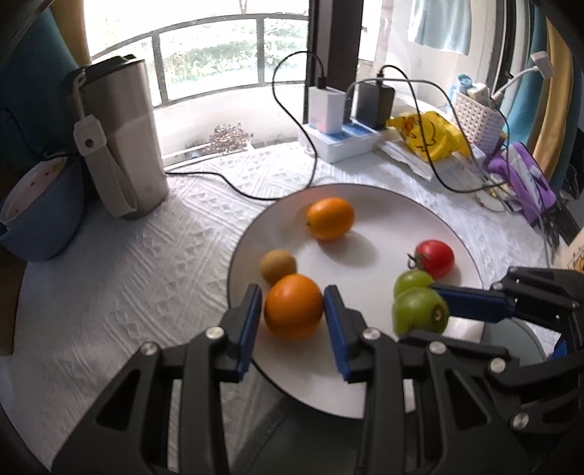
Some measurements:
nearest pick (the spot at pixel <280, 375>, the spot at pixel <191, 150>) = spot at pixel <280, 375>
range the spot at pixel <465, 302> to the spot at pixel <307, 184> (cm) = 18.3
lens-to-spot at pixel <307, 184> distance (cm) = 23.0
